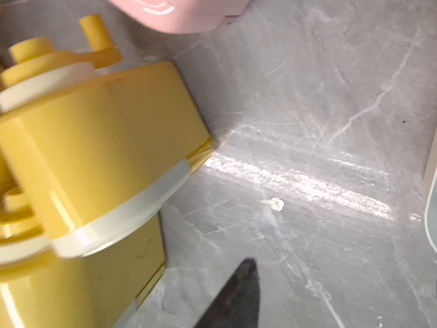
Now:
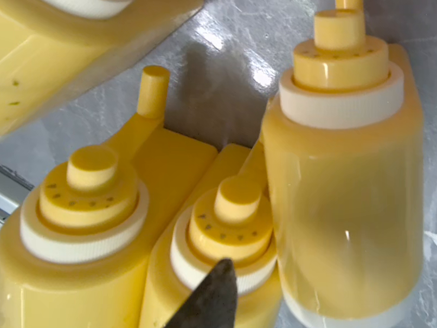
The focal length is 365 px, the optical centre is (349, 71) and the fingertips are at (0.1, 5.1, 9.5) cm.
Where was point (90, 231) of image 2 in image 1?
out of view
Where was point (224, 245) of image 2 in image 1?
[9, 225]
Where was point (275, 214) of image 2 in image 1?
[23, 183]
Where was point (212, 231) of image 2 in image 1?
[0, 219]
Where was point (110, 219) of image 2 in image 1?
out of view
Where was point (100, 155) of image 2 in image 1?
out of view
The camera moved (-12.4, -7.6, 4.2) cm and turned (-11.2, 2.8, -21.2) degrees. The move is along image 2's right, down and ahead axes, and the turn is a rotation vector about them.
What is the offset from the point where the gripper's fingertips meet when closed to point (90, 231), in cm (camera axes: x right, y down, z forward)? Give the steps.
Same point in image 1: out of view, so can't triangulate
Depth ≈ 11.3 cm
Right of the camera ≈ -8.0 cm
Down from the camera ≈ 4.6 cm
From the fingertips = (right, down, depth) - fingertips = (-8.0, 4.6, 11.3) - (0.1, 5.1, 9.5) = (-8.1, -0.5, 1.8) cm
Between the fingers? no
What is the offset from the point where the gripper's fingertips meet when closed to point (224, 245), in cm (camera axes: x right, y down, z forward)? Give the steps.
Same point in image 1: (9, 225)
Lens distortion: small
With the camera's turn undone = (9, 225) rotated by (11.2, -2.8, 21.2) degrees = (-36, 18)
Parallax in x = -36 - 224 = -260 px
Pixels from centre = -36 - 349 = -385 px
Depth = (focal length * move right - pixels from centre * move ahead) / parallax = (365 * (-12.4) - (-385) * 4.2) / (-260) = (-4526 - (-1617)) / (-260) = -2909 / (-260) = 11.2 cm
Right of the camera ≈ -3.8 cm
Down from the camera ≈ 5.0 cm
From the fingertips = (right, down, depth) - fingertips = (-3.8, 5.0, 11.2) - (0.1, 5.1, 9.5) = (-3.9, -0.1, 1.7) cm
Between the fingers? no
